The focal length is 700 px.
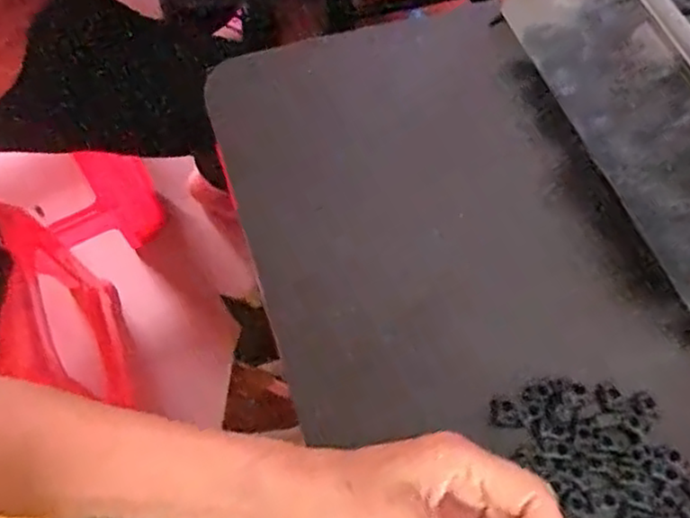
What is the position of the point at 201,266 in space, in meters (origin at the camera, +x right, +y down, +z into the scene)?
(-0.257, 0.012, 1.224)

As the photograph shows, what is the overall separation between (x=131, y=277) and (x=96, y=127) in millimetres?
484

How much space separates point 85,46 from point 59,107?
0.085 m

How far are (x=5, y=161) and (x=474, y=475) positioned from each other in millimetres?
1068

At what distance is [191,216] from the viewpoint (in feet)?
3.958

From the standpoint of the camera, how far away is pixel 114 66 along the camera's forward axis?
692 mm

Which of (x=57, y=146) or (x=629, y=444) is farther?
(x=57, y=146)

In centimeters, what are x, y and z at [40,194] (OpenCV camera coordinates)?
(-55.9, -11.7, 122.0)

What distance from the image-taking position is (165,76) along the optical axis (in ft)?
2.346

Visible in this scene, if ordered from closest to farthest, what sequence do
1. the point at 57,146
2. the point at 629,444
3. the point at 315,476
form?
1. the point at 315,476
2. the point at 629,444
3. the point at 57,146

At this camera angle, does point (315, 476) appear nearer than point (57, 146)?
Yes

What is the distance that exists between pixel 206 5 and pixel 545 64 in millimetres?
301

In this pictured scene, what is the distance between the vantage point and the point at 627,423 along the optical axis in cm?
40.1

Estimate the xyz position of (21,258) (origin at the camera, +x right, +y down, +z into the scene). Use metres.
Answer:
(-0.370, 0.000, 0.762)

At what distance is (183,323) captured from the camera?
121.8cm

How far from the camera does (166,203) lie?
46.86 inches

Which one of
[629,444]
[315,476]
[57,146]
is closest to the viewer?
[315,476]

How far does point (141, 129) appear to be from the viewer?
0.772 m

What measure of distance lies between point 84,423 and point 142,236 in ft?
2.876

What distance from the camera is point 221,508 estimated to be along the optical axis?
0.338m

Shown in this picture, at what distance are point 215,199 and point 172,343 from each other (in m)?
0.260

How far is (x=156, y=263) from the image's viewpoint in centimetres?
120.2
